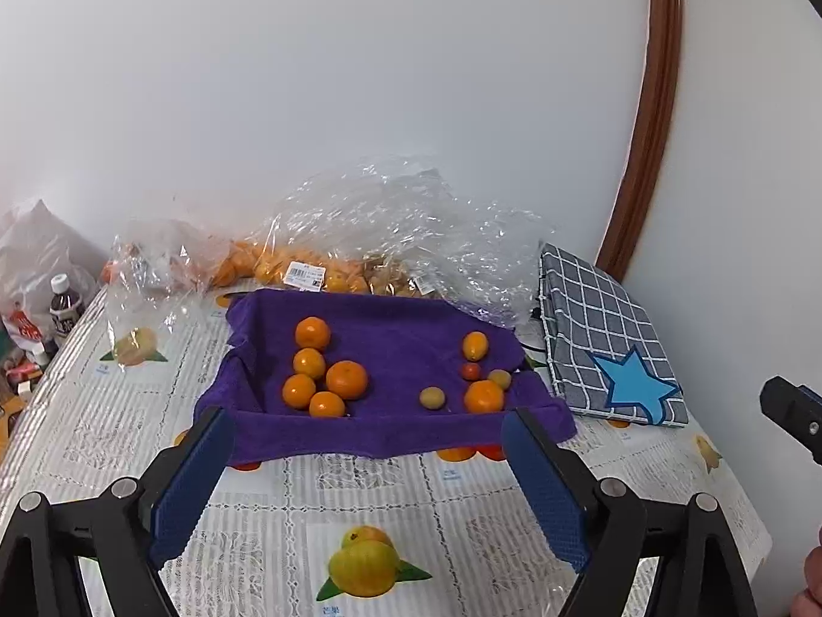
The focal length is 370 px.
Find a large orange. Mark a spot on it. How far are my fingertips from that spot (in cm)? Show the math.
Where the fingertips would meet: at (368, 405), depth ≈ 13.1 cm
Large orange: at (345, 379), depth ≈ 36.5 cm
Forward = object depth - fingertip depth = 36.5 - 13.1 = 23.4 cm
Right of the fingertips ≈ -2.3 cm
Down from the fingertips ≈ 3.5 cm
Distance = √(forward² + right² + down²) = √(23.4² + (-2.3)² + 3.5²) = 23.8 cm
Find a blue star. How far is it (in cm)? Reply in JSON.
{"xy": [631, 381], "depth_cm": 42.7}
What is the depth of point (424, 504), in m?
0.289
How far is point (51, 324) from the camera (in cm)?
43.3
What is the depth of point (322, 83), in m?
0.496
